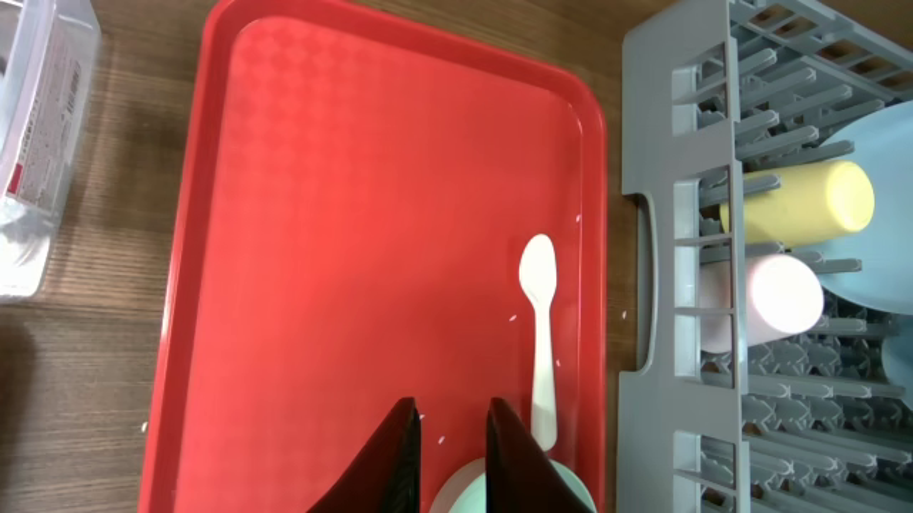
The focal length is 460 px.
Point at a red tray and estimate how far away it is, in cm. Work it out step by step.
Location: (357, 214)
Endpoints: (173, 256), (605, 256)
Size in pixels = 605 - 173 = 432 px
Physical size ≈ 29.9 cm
Distance = focal length * physical size / size in pixels = 460 * 29.9 / 432 = 31.8 cm
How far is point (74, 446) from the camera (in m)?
0.239
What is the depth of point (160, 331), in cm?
25.9
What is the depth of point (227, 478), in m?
0.263
